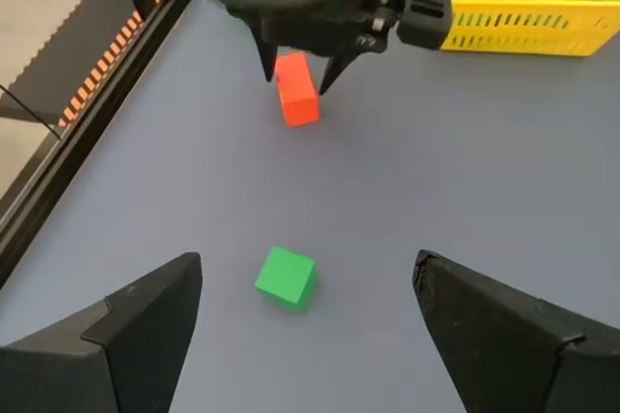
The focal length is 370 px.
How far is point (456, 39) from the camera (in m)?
0.327
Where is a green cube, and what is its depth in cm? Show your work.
Position in the image: (285, 275)
Edges: (277, 300), (299, 253)
Size in the image = sqrt((299 - 277)^2 + (300 - 253)^2) = 52 px
Real size: about 3.2 cm
Distance = focal length * real size / size in the image = 370 * 3.2 / 52 = 22.8 cm
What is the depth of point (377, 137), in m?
0.311
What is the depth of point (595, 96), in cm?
29.4
